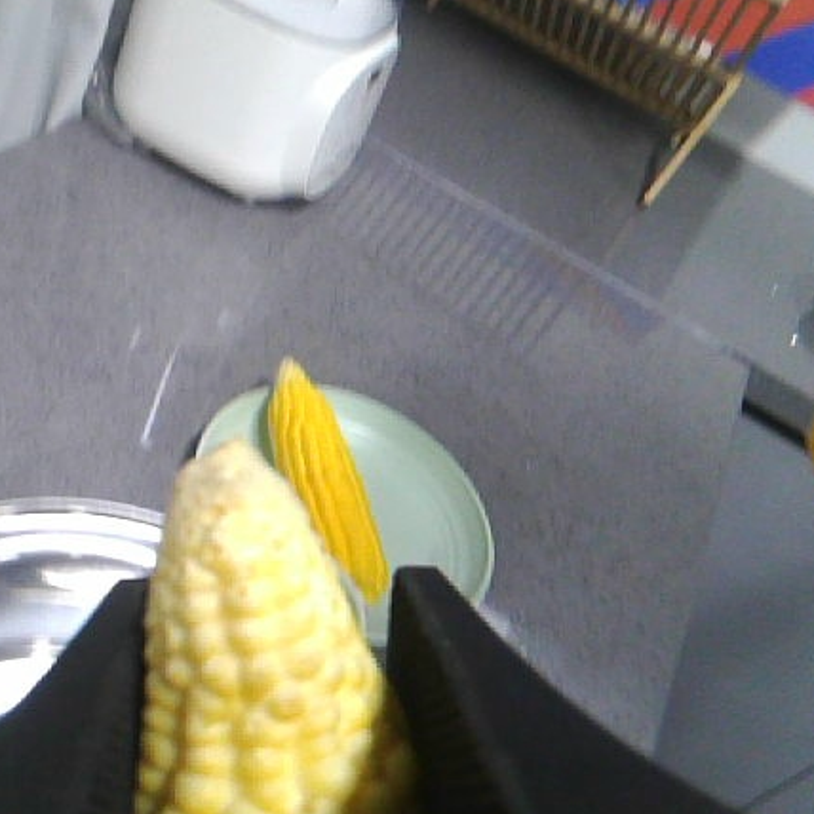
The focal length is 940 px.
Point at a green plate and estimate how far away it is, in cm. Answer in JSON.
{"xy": [428, 506], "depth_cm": 61.4}
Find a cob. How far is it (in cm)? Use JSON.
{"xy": [276, 763], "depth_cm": 8.0}
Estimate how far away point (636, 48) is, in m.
1.158
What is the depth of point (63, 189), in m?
0.747
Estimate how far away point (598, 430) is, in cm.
75.5
